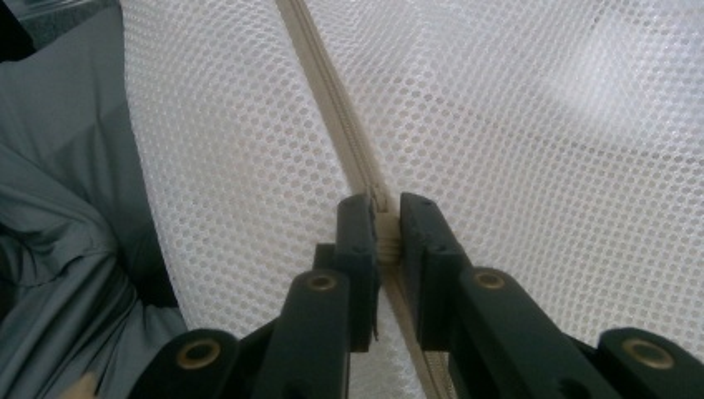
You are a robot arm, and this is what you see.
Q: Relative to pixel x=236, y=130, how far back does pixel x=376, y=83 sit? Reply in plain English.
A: Estimated 0.03 metres.
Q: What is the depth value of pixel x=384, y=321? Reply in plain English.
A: 0.09 metres from the camera.
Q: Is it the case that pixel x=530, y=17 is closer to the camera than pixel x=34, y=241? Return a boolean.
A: true
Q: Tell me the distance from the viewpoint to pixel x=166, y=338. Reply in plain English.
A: 0.22 metres from the camera.
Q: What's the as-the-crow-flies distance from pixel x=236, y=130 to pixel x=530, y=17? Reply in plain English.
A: Best guess: 0.14 metres.
